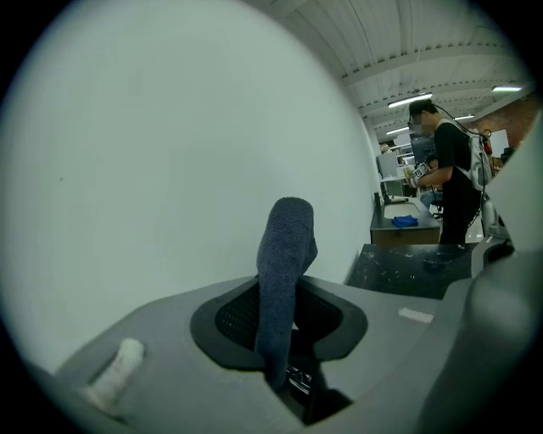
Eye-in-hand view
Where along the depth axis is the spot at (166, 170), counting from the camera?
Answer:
The camera is 9.4 cm from the spot at (166, 170).
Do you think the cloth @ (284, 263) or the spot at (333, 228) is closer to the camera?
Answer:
Should be the cloth @ (284, 263).
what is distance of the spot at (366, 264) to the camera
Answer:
Approximately 35.6 cm.
